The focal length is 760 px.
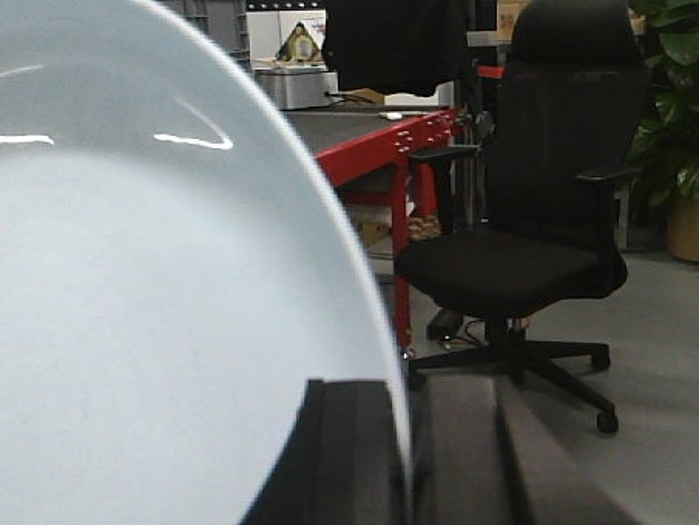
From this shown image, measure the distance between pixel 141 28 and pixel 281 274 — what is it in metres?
0.056

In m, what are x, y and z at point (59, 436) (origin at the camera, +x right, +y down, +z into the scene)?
(-0.062, 0.037, 0.171)

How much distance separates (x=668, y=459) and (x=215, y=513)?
6.472ft

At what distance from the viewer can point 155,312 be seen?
0.549 feet

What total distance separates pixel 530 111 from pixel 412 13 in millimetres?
564

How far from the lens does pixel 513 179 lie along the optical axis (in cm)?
220.8

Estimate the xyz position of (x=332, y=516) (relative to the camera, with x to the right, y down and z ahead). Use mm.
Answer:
(-2, 28, 87)

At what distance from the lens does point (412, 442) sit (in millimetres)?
102

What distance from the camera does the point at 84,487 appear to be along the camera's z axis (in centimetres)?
16.8

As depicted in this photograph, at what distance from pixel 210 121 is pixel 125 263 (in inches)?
1.49

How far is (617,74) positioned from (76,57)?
202.7 cm

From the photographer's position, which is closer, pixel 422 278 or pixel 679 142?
pixel 422 278

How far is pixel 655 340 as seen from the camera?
2.490 metres

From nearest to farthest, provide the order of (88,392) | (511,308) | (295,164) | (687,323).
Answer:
(295,164)
(88,392)
(511,308)
(687,323)

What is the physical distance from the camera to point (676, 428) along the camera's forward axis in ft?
6.623

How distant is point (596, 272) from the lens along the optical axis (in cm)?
194.8

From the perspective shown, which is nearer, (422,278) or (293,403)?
(293,403)

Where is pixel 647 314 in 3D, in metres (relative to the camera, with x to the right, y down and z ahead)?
(1.059, 0.185, 2.677)

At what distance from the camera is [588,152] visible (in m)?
2.047

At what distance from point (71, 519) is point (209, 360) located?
44 mm

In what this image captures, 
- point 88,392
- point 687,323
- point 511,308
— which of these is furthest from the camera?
point 687,323

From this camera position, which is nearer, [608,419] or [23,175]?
[23,175]

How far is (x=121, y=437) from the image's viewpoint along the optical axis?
0.167m
